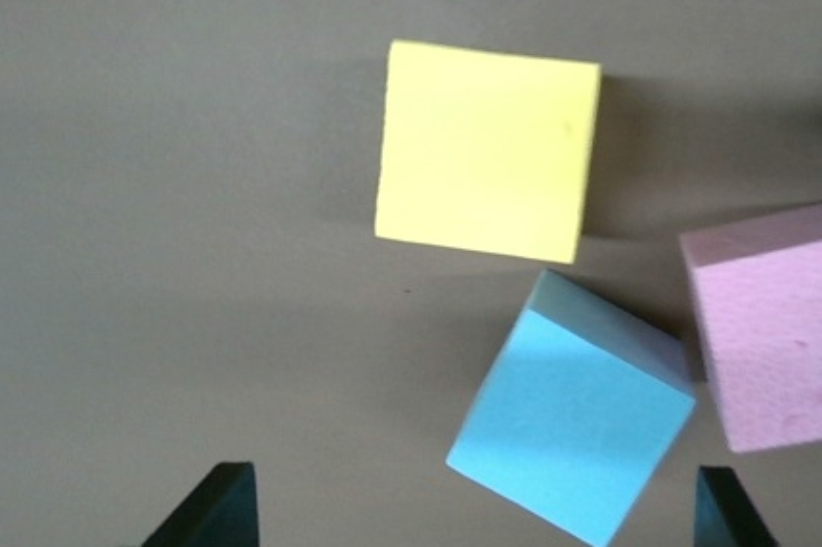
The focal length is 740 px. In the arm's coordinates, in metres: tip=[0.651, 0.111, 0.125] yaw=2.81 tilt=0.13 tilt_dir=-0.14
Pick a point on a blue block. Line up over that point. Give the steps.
Blue block: at (585, 396)
Going straight down, the gripper lands at: (516, 403)
Offset right in the picture: about 0.021 m
Offset up in the picture: about 0.003 m
Picture right, in the arm's axes = (cos(yaw), sin(yaw)) = (cos(2.81), sin(2.81)) = (-0.946, 0.326)
Picture up, in the arm's axes = (-sin(yaw), cos(yaw)) = (-0.326, -0.946)
Move = offset right * picture right + offset up * picture up = 0.021 * (-0.946, 0.326) + 0.003 * (-0.326, -0.946) = (-0.021, 0.004) m
Goal = tip + move = (0.651, 0.111) + (-0.021, 0.004) = (0.630, 0.115) m
Length of the move = sqrt((-0.021)^2 + 0.004^2) = 0.021 m
Lined up already (within 0.02 m)? 0.021 >= 0.02, so no
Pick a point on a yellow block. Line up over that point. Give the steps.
Yellow block: at (488, 132)
Going straight down, the gripper lands at: (516, 403)
Offset right in the picture: about -0.006 m
Offset up in the picture: about 0.084 m
Picture right, in the arm's axes = (cos(yaw), sin(yaw)) = (cos(2.81), sin(2.81)) = (-0.946, 0.326)
Picture up, in the arm's axes = (-sin(yaw), cos(yaw)) = (-0.326, -0.946)
Move = offset right * picture right + offset up * picture up = -0.006 * (-0.946, 0.326) + 0.084 * (-0.326, -0.946) = (-0.022, -0.081) m
Goal = tip + move = (0.651, 0.111) + (-0.022, -0.081) = (0.629, 0.030) m
Length of the move = sqrt((-0.022)^2 + (-0.081)^2) = 0.084 m
Lined up already (within 0.02 m)? 0.084 >= 0.02, so no
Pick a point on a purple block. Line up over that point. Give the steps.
Purple block: at (807, 305)
Going straight down, the gripper lands at: (516, 403)
Offset right in the picture: about 0.086 m
Offset up in the picture: about 0.033 m
Picture right, in the arm's axes = (cos(yaw), sin(yaw)) = (cos(2.81), sin(2.81)) = (-0.946, 0.326)
Picture up, in the arm's axes = (-sin(yaw), cos(yaw)) = (-0.326, -0.946)
Move = offset right * picture right + offset up * picture up = 0.086 * (-0.946, 0.326) + 0.033 * (-0.326, -0.946) = (-0.092, -0.003) m
Goal = tip + move = (0.651, 0.111) + (-0.092, -0.003) = (0.559, 0.108) m
Length of the move = sqrt((-0.092)^2 + (-0.003)^2) = 0.092 m
Lined up already (within 0.02 m)? 0.092 >= 0.02, so no
